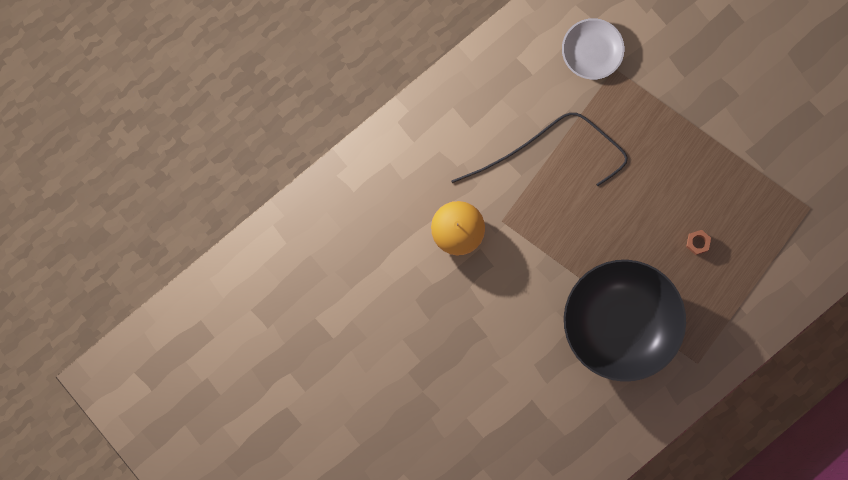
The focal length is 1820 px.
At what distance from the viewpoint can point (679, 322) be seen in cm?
266.6

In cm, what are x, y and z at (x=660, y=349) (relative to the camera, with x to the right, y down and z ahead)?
(34.8, 16.1, 268.2)

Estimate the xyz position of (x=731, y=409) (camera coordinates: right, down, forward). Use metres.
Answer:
(0.611, 0.337, 3.618)

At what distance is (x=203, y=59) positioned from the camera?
3738 mm

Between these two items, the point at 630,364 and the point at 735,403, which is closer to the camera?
the point at 630,364

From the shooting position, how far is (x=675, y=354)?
2640 millimetres

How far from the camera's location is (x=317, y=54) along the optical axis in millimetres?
3732

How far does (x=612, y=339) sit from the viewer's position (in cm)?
270.3

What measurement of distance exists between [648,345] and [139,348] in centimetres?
75.9

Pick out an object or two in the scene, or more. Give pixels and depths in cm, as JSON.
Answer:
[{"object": "nut", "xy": [704, 237], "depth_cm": 270.6}]

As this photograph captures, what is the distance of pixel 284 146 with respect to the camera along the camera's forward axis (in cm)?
371.1

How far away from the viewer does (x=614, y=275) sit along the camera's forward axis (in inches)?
106.09

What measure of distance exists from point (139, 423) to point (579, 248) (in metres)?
0.706

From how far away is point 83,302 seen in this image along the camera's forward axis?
368.3cm

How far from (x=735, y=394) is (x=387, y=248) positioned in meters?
1.152

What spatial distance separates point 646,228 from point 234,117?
1.250m

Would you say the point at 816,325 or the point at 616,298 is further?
the point at 816,325
